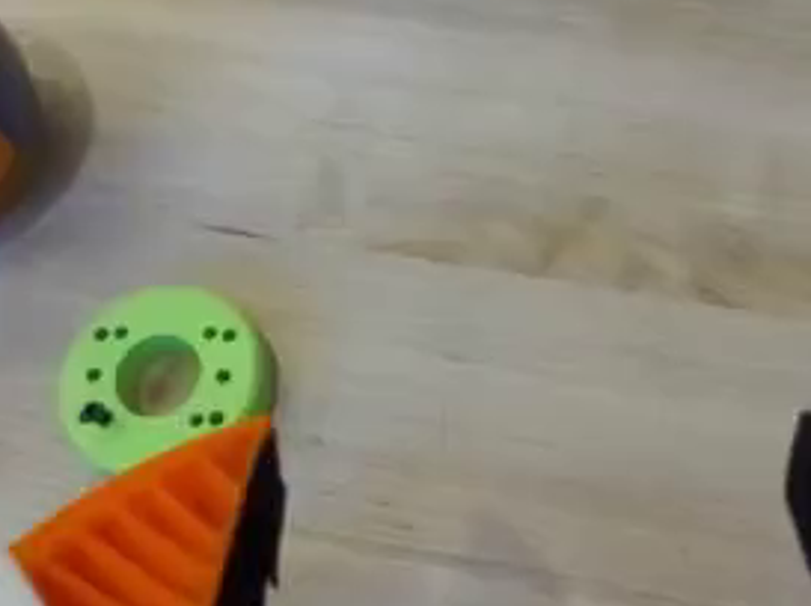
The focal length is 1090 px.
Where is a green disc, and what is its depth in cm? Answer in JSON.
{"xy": [167, 372], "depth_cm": 48.4}
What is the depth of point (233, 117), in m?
0.53
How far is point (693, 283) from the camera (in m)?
0.48
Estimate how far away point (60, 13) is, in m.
0.56
